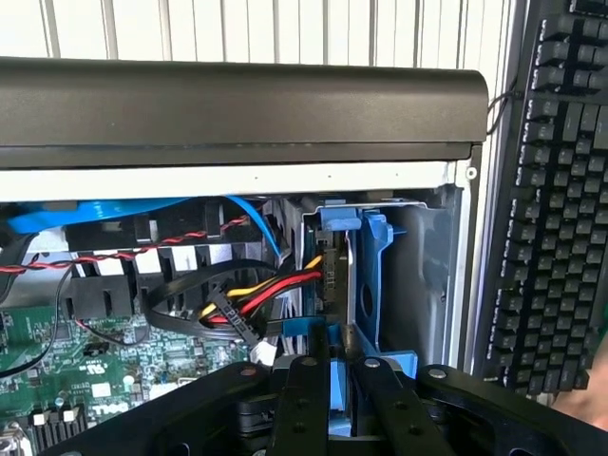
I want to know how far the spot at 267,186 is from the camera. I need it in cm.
That's 14.3 cm.
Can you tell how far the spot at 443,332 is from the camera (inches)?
I'd estimate 7.4 in.
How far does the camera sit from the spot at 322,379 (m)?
That's 0.094 m.
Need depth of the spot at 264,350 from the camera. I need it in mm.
Close to 259 mm.
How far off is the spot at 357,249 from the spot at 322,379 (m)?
My estimate is 0.135 m.
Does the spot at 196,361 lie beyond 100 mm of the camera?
yes
